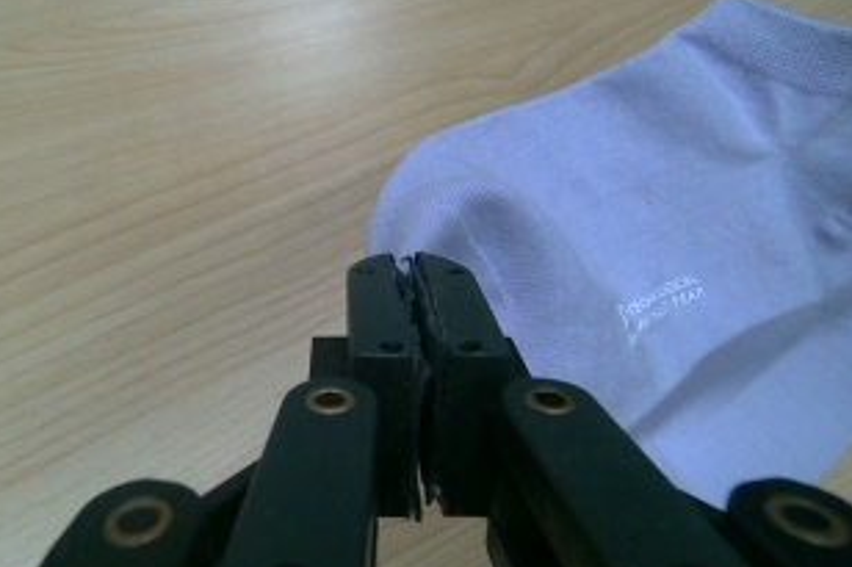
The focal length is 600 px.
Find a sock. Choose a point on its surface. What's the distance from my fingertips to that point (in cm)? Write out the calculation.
Where the fingertips would meet: pixel (394, 311), depth ≈ 11.4 cm
Sock: pixel (668, 203), depth ≈ 15.8 cm
Forward = object depth - fingertip depth = 15.8 - 11.4 = 4.4 cm
Right of the fingertips ≈ 7.6 cm
Down from the fingertips ≈ -2.6 cm
Distance = √(forward² + right² + down²) = √(4.4² + 7.6² + (-2.6)²) = 9.2 cm
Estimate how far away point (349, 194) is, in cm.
23.0
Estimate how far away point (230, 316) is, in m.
0.20
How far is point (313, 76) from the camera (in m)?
0.26
